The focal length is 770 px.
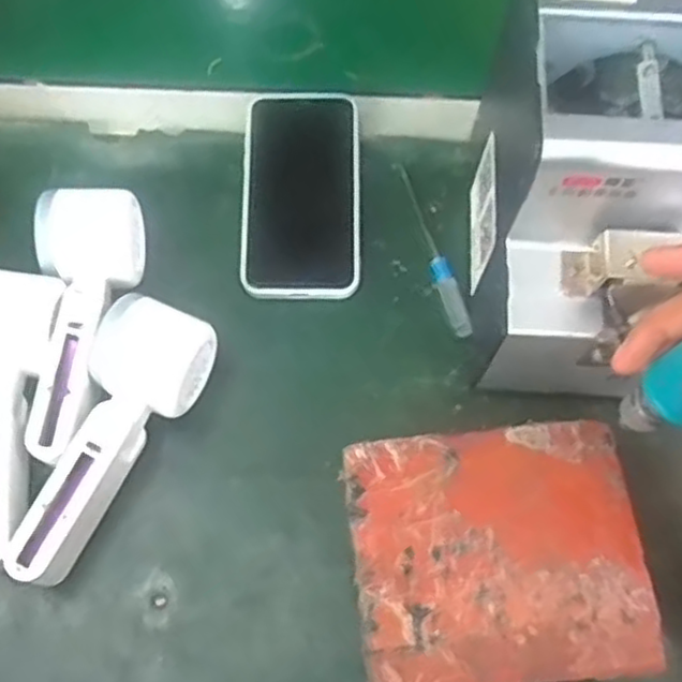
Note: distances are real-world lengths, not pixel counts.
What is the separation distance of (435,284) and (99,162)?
0.774 ft

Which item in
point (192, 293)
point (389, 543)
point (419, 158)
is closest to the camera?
point (389, 543)

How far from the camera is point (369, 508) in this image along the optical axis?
391 millimetres

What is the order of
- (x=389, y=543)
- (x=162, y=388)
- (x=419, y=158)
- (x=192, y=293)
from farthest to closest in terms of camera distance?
(x=419, y=158) → (x=192, y=293) → (x=162, y=388) → (x=389, y=543)

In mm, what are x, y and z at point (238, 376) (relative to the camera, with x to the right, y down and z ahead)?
(-62, 23, 460)

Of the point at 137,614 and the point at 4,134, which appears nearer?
the point at 137,614

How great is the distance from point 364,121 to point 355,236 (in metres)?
0.095

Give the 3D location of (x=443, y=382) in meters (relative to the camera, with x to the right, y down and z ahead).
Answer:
(0.061, 0.026, 0.466)

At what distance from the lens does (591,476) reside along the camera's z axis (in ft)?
1.319

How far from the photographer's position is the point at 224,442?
44.1 centimetres

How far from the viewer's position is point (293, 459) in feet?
1.451

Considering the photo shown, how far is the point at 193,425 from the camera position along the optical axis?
0.444 m

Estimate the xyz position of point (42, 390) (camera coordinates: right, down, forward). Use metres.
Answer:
(-0.164, 0.028, 0.412)

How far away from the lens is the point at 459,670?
354 millimetres

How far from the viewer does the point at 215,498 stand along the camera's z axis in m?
0.429

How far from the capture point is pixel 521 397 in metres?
0.467

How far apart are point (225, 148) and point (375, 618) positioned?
1.050 ft

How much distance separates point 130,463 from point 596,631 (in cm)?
26.0

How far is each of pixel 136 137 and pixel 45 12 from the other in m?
0.842

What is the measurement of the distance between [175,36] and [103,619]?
1.041 metres

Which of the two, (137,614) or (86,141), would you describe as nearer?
(137,614)

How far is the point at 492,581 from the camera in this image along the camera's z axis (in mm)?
375

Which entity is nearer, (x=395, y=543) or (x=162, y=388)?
(x=395, y=543)
